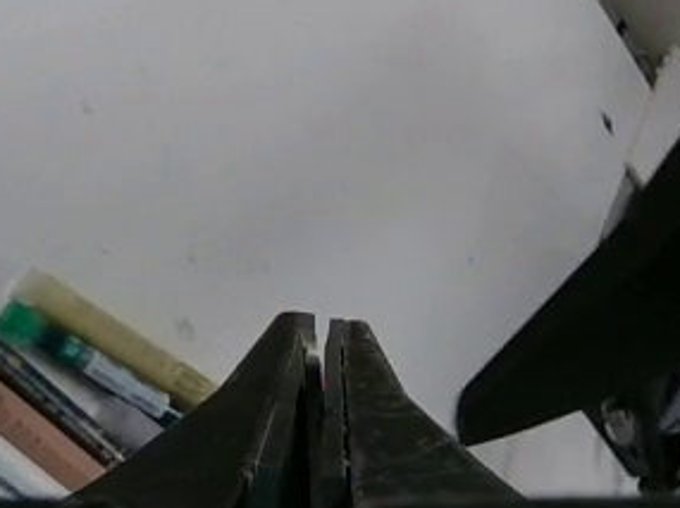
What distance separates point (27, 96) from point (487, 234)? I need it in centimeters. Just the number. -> 24.9
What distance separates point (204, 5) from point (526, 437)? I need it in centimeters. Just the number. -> 24.6
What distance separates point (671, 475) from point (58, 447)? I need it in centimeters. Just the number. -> 38.5
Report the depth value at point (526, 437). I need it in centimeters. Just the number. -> 44.4
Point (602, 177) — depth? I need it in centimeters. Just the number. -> 59.1
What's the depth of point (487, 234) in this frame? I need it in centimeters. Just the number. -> 47.6
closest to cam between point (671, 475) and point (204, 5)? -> point (204, 5)
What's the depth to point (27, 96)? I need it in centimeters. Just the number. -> 30.6
